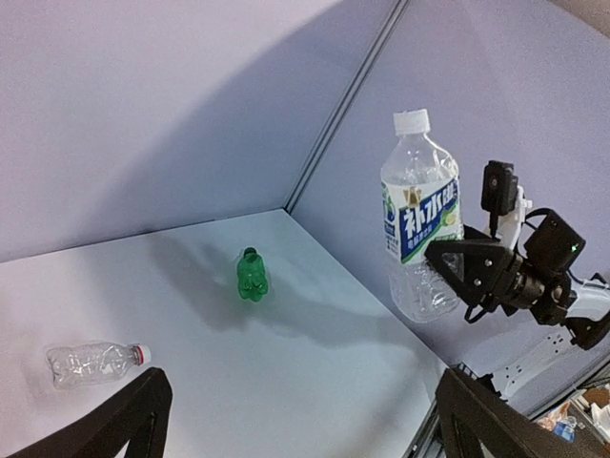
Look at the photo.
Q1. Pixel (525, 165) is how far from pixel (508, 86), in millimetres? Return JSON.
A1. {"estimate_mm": 199}

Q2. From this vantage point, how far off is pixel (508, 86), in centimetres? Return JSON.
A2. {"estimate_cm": 63.7}

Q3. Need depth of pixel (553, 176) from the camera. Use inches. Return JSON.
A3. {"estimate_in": 23.9}

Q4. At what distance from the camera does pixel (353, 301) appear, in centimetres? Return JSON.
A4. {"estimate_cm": 82.2}

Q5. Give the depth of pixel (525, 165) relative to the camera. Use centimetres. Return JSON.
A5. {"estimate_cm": 64.7}

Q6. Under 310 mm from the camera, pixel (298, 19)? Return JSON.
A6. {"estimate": false}

